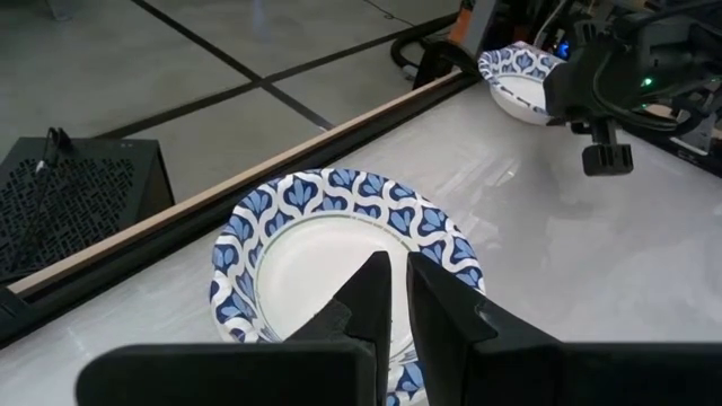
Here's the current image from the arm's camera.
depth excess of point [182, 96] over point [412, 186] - 1.38 meters
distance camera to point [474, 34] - 1.97 meters
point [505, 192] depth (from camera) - 0.42 meters
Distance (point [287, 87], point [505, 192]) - 1.79 meters
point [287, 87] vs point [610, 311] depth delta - 1.66 meters
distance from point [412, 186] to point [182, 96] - 1.75 meters
